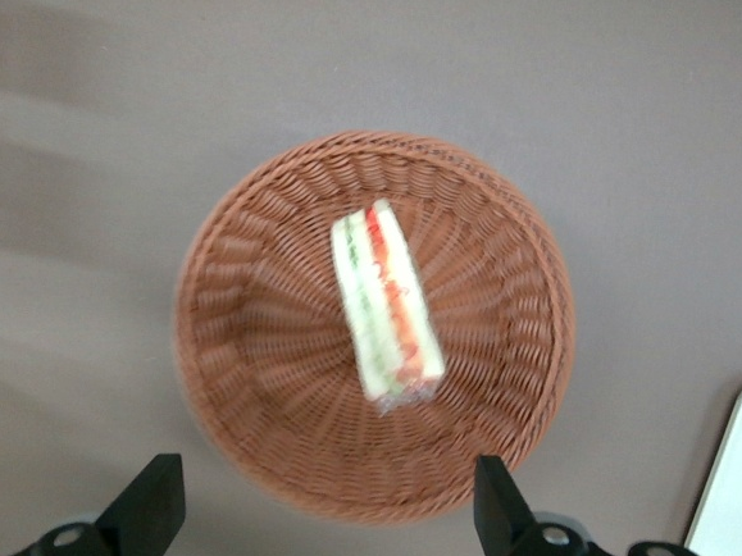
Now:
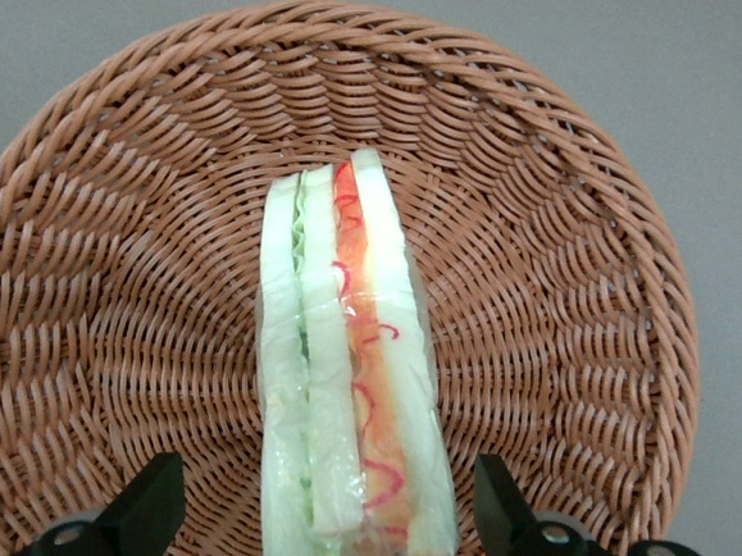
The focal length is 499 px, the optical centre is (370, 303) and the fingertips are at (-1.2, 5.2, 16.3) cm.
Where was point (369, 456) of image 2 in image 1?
[403, 342]
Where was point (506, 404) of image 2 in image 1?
[480, 327]
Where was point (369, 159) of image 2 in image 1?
[383, 205]
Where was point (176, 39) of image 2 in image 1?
[279, 162]
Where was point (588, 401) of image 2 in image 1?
[524, 319]
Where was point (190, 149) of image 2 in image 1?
[284, 210]
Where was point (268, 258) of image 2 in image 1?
[339, 264]
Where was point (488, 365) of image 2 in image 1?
[466, 306]
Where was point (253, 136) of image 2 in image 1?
[316, 197]
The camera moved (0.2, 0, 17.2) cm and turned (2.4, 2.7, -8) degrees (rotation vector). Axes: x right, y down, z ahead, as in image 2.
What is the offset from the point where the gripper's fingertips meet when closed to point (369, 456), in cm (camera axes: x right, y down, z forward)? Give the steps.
In image 1: (403, 342)
Lens distortion: small
Corrected for the turn = (403, 342) rotated by (-2.4, -2.7, 8) degrees = (372, 366)
Parallax in y = 366 - 456 = -90 px
Pixels from centre = 366 - 303 = 63 px
Depth = (focal length × move down - pixels from centre × move ahead) / parallax = (499 × 0 - 63 × 17.2) / (-90) = (0 - 1083.6) / (-90) = -1083.6 / (-90) = 12.0 cm
Right of the camera = (x - centre x) × depth / focal length = (369 - 370) × 12.0 / 499 = 0.0 cm
Down from the camera = (y - centre y) × depth / focal length = (456 - 303) × 12.0 / 499 = 3.7 cm
Offset = (right, down, depth) - fingertips = (0.0, 3.7, 12.0) - (-1.2, 5.2, 16.3) = (1.2, -1.5, -4.3) cm
Between the fingers? no
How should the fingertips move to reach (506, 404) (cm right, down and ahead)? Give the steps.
In image 1: (480, 327)
Lens distortion: small
Corrected for the turn = (480, 327) rotated by (-2.4, -2.7, 8) degrees = (450, 361)
Parallax in x = 450 - 506 = -56 px
Pixels from centre = 450 - 370 = 80 px
Depth = (focal length × move right - pixels from centre × move ahead) / parallax = (499 × 0.2 - 80 × 17.2) / (-56) = (99.8 - 1376) / (-56) = -1276.2 / (-56) = 22.8 cm
Right of the camera = (x - centre x) × depth / focal length = (506 - 370) × 22.8 / 499 = 6.2 cm
Down from the camera = (y - centre y) × depth / focal length = (404 - 303) × 22.8 / 499 = 4.6 cm
Offset = (right, down, depth) - fingertips = (6.2, 4.6, 22.8) - (-1.2, 5.2, 16.3) = (7.4, -0.6, 6.5) cm
Between the fingers? no
